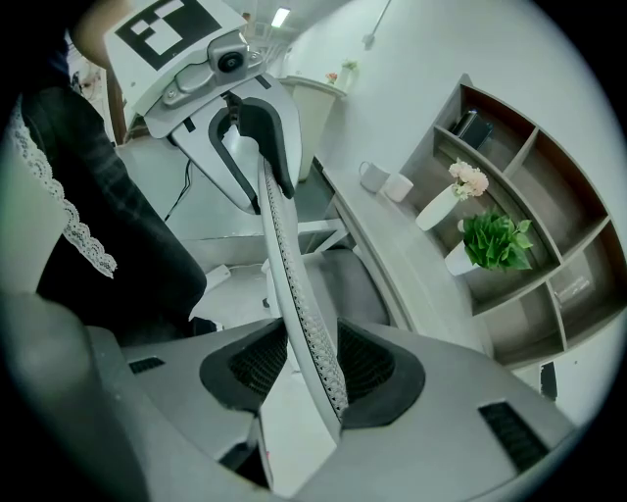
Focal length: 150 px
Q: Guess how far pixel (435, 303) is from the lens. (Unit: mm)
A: 305 millimetres.
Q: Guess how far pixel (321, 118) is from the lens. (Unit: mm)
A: 837 millimetres.
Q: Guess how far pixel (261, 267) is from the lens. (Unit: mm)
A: 971 millimetres.
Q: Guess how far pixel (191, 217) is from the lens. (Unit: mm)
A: 704 millimetres.
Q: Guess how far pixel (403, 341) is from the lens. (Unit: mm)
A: 60 millimetres.
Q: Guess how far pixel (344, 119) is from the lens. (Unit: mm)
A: 968 millimetres.
